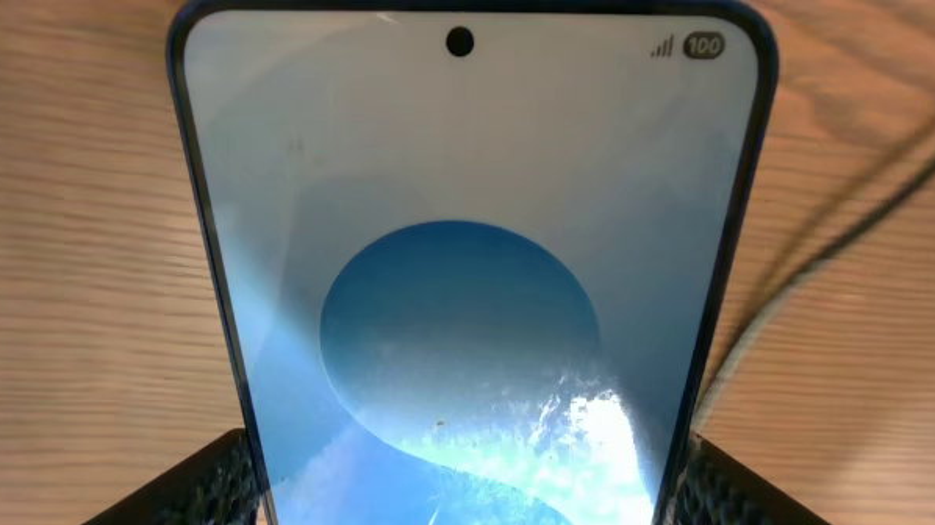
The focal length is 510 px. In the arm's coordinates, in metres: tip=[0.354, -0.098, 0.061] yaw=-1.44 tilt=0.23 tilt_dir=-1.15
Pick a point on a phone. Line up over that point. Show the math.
Phone: at (472, 161)
Going straight down, the gripper lands at: (463, 460)
Offset right in the picture ≈ -0.001 m
Offset up in the picture ≈ 0.058 m
Picture right, in the arm's axes = (cos(yaw), sin(yaw)) = (cos(-1.44), sin(-1.44)) = (0.130, -0.991)
Picture up, in the arm's axes = (-sin(yaw), cos(yaw)) = (0.991, 0.130)
Move = offset right * picture right + offset up * picture up = -0.001 * (0.130, -0.991) + 0.058 * (0.991, 0.130) = (0.057, 0.009) m
Goal = tip + move = (0.354, -0.098) + (0.057, 0.009) = (0.411, -0.089) m
Length of the move = sqrt(0.057^2 + 0.009^2) = 0.058 m
Lined up to begin with (within 0.02 m)? 0.058 >= 0.02, so no
